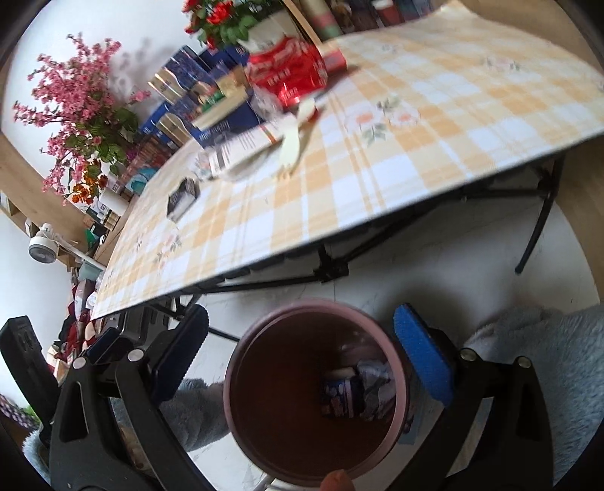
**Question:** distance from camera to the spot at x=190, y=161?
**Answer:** approximately 0.445m

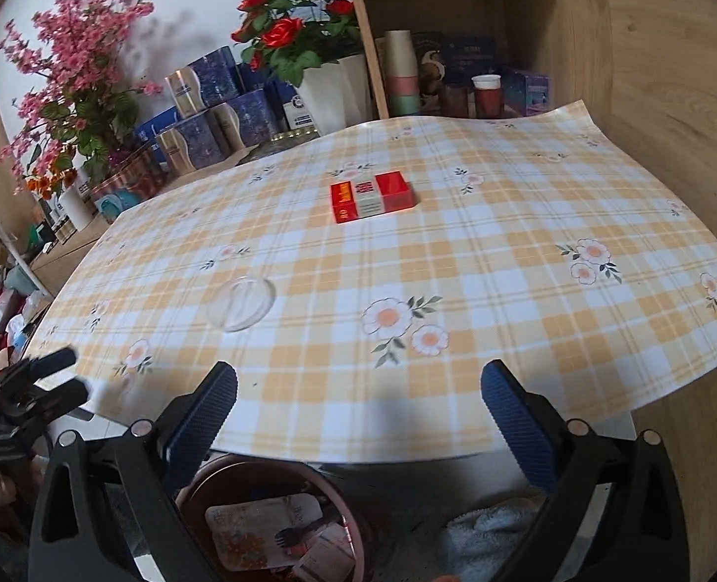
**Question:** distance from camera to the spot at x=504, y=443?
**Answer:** approximately 0.150m

